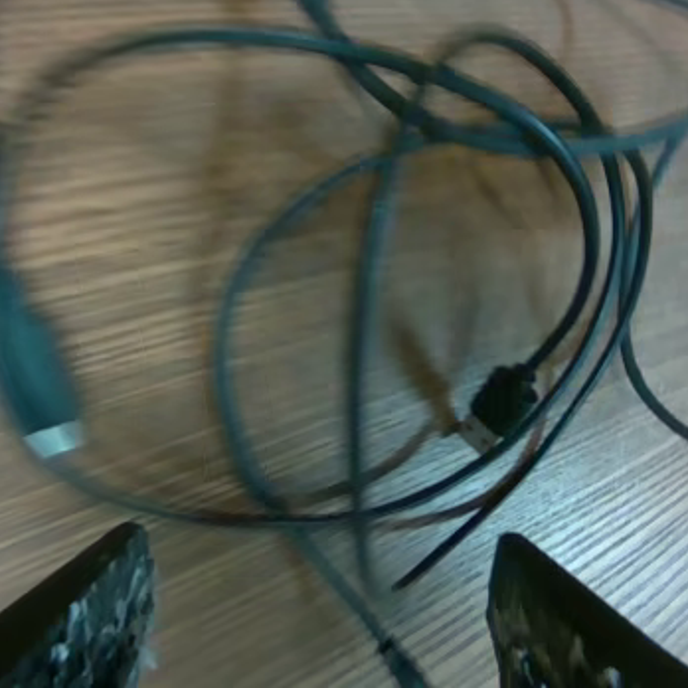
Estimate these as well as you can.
(1) how wide is the small plug @ (507,398), more than 30 mm?
Solution: no
(2) What size is the small plug @ (507,398) along its longest edge? No need to be exact.
Solution: about 31 mm
(3) Estimate depth: the small plug @ (507,398). No need to be exact.
Solution: about 206 mm
